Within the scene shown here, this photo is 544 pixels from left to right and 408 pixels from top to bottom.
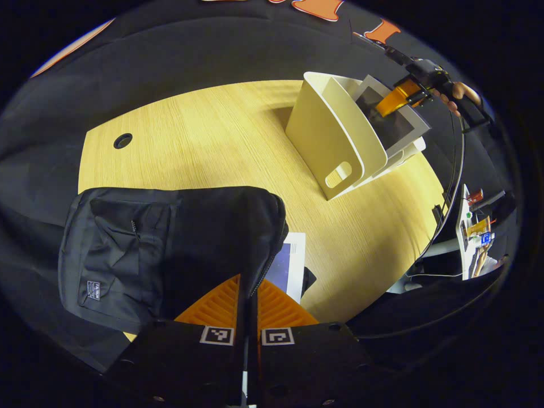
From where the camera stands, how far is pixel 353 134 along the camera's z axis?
1.061 ft

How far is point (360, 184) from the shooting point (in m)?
0.400

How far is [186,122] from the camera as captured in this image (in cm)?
37.2

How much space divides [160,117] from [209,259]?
0.430 m

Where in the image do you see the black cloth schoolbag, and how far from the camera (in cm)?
[168,249], 23.6 cm

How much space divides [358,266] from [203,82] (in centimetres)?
68.5

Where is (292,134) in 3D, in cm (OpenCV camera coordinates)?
(5.2, -18.4, 39.7)

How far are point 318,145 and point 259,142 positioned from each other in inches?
5.34

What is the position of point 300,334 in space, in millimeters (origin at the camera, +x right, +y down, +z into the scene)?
(16, 68, 63)

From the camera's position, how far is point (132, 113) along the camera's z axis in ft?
1.150

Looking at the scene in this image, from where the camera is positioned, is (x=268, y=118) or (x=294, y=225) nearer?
(x=294, y=225)

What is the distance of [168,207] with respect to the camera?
25.8 centimetres

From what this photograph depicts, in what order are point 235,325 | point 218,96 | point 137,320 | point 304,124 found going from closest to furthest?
point 235,325 → point 137,320 → point 304,124 → point 218,96

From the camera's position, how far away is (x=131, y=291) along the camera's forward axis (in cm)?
19.3

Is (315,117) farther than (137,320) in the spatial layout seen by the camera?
Yes

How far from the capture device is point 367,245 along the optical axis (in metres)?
0.370

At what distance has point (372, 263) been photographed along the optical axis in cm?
35.9

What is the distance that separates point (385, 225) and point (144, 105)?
76.8cm
